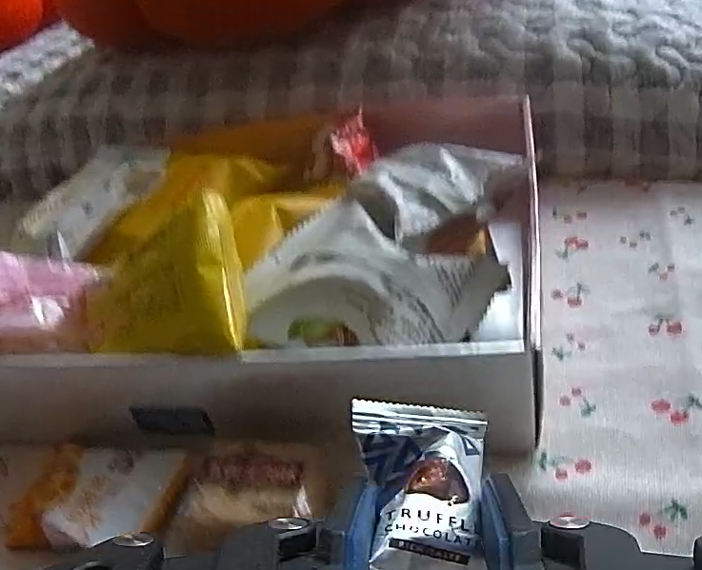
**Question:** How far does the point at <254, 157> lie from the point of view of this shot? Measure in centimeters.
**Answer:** 38.6 cm

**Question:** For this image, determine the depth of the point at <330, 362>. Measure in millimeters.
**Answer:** 210 mm

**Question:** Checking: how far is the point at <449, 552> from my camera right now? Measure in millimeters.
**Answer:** 114 mm

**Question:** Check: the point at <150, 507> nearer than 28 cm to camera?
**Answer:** yes

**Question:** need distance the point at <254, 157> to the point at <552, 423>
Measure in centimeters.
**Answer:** 22.9 cm

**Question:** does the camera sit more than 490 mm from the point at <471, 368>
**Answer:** no

